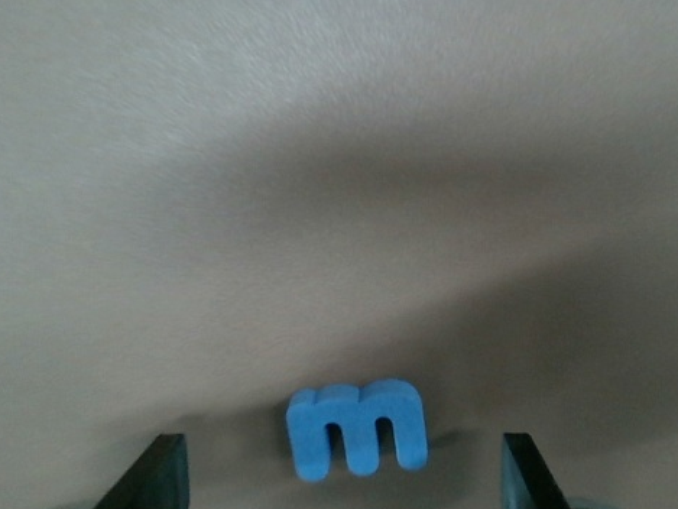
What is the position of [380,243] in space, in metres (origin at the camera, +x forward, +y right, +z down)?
(0.147, 0.011, -0.003)

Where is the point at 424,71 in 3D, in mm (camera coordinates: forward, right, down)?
(136, 21, -45)

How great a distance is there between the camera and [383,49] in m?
0.14

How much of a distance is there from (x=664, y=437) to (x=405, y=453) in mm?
74

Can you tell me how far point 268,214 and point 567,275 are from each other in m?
0.08

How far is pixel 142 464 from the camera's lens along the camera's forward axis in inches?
5.35

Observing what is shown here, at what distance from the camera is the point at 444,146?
14.0cm

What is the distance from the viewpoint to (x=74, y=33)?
0.14 metres

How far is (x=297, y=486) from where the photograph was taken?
0.545 feet

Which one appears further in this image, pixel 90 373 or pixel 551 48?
pixel 90 373

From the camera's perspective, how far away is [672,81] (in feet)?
0.43

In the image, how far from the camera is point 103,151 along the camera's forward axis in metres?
0.15

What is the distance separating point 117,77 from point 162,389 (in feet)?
0.28

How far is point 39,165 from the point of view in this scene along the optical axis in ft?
0.49

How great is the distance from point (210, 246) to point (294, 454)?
6.1 cm

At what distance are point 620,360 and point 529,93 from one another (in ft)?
0.25

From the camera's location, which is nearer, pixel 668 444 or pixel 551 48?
pixel 551 48

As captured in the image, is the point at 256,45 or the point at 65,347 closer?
the point at 256,45

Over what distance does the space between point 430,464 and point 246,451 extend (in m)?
0.05

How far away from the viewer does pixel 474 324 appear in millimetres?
150

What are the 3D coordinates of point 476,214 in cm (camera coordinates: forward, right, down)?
(14.3, 3.6, -1.0)
